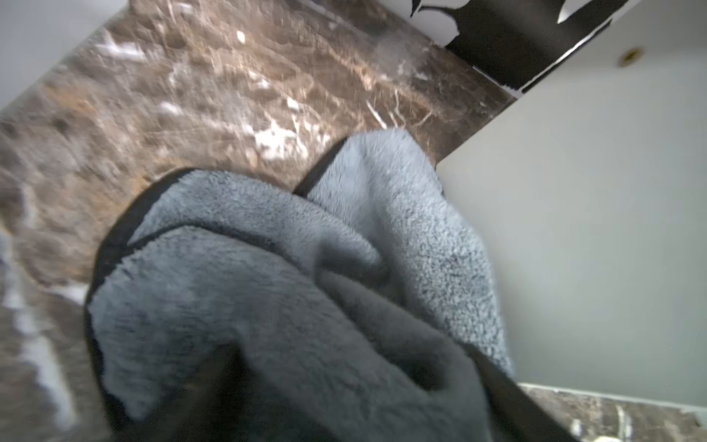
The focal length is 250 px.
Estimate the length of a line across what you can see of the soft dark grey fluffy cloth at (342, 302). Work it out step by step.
True size ≈ 15.0 cm
Opposite edges: (99, 348), (492, 274)
Size in pixels = √((492 - 99)² + (348 - 274)²) = 400 px
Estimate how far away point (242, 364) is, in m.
0.08
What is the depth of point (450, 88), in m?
0.29
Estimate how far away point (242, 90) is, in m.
0.16
